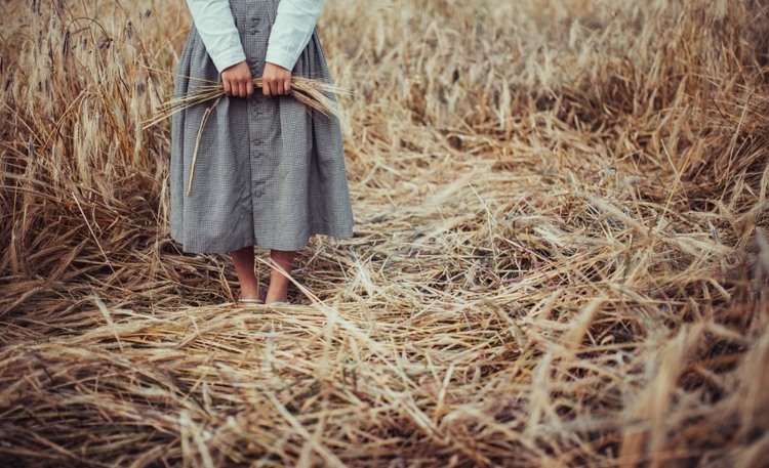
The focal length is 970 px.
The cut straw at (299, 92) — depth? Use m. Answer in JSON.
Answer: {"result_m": 3.158}
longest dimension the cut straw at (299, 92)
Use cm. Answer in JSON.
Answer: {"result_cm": 67.0}
